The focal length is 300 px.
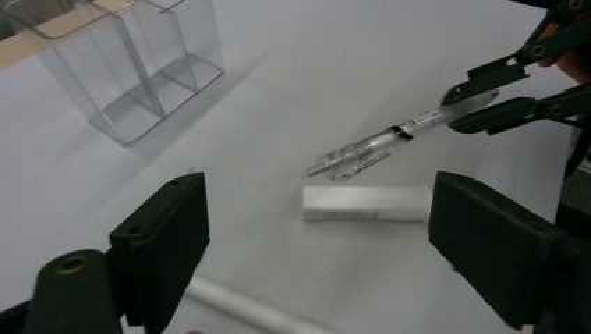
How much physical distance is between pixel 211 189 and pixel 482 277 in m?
0.194

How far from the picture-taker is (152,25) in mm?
219

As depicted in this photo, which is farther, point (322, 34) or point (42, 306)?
point (322, 34)

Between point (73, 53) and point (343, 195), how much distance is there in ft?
0.637

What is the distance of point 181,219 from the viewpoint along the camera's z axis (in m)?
0.079

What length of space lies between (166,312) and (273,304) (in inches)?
5.10

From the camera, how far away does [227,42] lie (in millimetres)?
349

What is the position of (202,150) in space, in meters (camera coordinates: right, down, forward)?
(-0.078, -0.014, 0.256)

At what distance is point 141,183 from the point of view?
0.237m

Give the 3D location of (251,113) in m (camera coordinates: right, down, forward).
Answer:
(-0.041, -0.050, 0.283)

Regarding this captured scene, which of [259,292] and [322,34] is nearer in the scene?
[259,292]

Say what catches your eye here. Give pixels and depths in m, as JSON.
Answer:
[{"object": "white tube", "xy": [365, 203], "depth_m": 0.206}]

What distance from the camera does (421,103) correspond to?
0.296m

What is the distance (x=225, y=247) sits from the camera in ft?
0.683

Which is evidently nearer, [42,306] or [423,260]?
[42,306]

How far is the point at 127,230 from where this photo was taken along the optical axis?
0.065m

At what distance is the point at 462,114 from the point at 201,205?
154 millimetres

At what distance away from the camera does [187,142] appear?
10.28 inches
